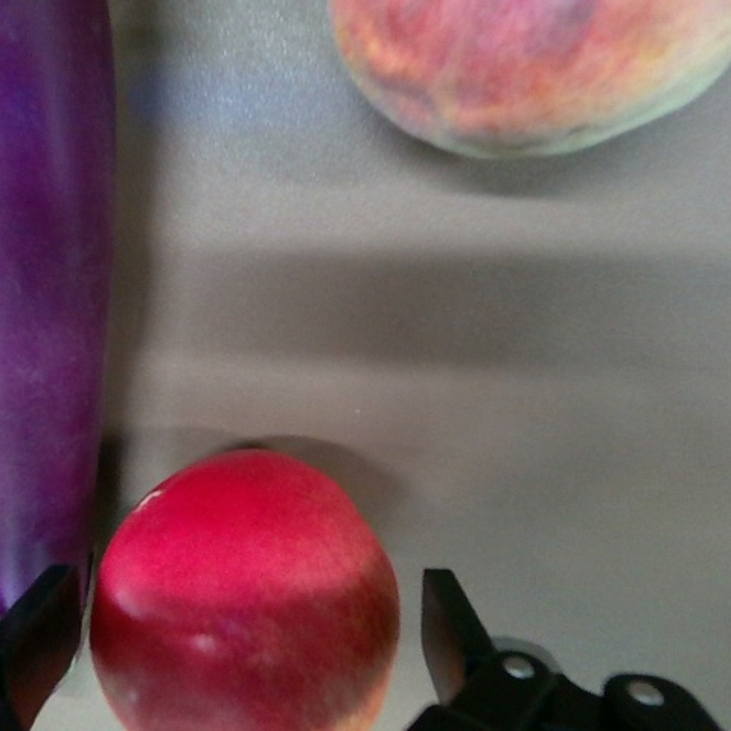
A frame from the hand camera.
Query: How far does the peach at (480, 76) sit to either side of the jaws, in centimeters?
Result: 3.8 cm right or so.
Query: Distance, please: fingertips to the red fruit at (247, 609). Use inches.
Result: Something like 1.7 in.
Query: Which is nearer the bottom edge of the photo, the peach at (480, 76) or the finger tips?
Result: The finger tips are closer to the bottom edge than the peach at (480, 76).
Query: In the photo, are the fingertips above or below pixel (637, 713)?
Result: The fingertips appear above pixel (637, 713) in the photo.
